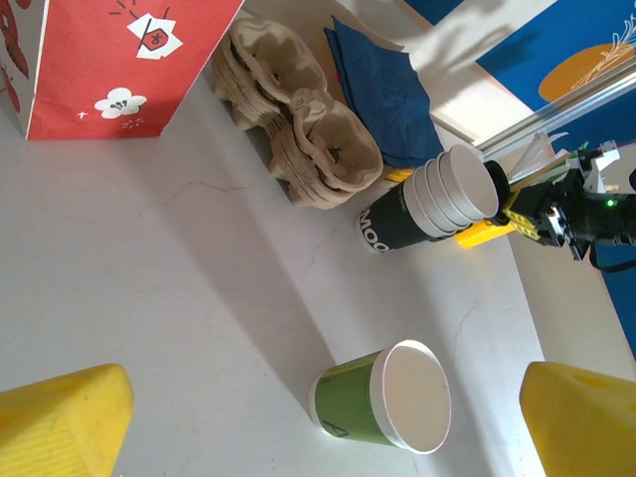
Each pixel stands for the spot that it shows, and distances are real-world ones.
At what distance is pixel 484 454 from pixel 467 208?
0.350m

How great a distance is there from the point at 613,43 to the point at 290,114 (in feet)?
2.210

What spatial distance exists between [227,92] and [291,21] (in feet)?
0.814

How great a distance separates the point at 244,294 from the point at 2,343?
18.3 cm

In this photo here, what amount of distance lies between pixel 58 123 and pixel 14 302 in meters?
0.134

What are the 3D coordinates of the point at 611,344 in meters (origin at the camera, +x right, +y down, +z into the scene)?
(0.539, 0.196, 0.711)

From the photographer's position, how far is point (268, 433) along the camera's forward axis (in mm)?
340

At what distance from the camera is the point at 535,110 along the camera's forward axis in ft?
2.810

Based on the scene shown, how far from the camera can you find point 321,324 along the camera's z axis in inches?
16.59

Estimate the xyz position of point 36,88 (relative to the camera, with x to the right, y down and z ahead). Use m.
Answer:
(-0.186, -0.098, 0.254)

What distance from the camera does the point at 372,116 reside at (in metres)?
0.515

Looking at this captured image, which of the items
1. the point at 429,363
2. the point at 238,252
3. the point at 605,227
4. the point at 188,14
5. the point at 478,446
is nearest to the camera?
the point at 188,14

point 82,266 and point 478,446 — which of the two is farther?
point 478,446

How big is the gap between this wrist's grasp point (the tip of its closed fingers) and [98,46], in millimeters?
252

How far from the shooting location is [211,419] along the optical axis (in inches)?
12.33

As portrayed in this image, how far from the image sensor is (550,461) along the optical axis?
0.275 ft

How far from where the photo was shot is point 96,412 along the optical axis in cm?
8.2

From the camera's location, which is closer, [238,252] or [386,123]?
[238,252]

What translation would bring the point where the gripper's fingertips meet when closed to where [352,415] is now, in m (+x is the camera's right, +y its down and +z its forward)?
(0.026, 0.112, 0.227)

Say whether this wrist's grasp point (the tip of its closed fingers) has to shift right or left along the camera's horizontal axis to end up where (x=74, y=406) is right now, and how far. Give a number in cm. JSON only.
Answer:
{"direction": "left", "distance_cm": 4.9}

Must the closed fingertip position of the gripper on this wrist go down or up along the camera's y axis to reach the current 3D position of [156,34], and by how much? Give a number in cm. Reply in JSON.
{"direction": "up", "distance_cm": 16.5}

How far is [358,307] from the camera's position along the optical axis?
46.7 cm

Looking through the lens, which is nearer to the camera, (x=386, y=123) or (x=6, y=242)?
(x=6, y=242)

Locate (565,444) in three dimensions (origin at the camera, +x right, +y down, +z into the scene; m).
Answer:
(0.050, 0.042, 0.078)

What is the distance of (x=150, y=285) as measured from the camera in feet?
1.054

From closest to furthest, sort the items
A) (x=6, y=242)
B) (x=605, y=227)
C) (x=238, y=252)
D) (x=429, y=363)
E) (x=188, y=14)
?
(x=188, y=14)
(x=6, y=242)
(x=429, y=363)
(x=238, y=252)
(x=605, y=227)

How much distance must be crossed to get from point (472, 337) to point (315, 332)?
0.313 m
